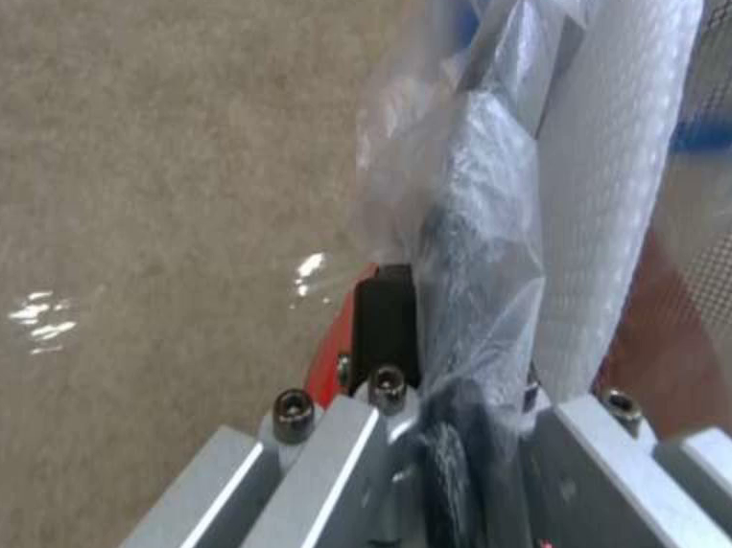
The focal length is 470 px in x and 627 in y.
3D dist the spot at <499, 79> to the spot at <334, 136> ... 0.427 m
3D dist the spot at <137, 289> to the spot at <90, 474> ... 0.120 m
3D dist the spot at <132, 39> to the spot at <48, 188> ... 0.158 m
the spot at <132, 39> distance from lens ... 0.512 m
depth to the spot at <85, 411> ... 0.376 m
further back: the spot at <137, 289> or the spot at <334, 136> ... the spot at <334, 136>
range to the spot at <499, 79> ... 0.112 m
